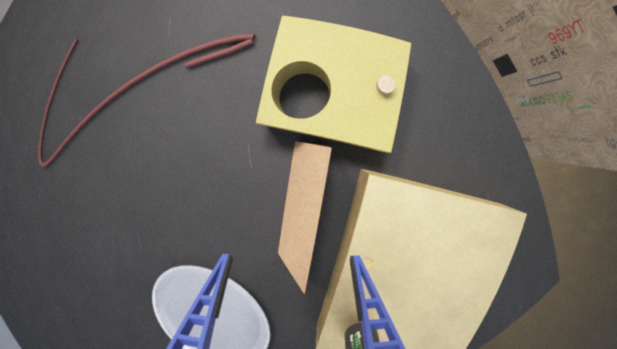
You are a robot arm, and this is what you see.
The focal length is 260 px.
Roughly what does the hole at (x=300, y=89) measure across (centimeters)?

Approximately 4 cm.

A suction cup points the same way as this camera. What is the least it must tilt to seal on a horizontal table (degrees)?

Approximately 8 degrees.

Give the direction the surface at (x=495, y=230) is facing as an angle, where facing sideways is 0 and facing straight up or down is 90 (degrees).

Approximately 90 degrees.

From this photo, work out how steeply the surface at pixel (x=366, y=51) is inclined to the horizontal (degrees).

Approximately 0 degrees.

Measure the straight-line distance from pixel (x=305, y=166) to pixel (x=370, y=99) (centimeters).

Approximately 7 cm.

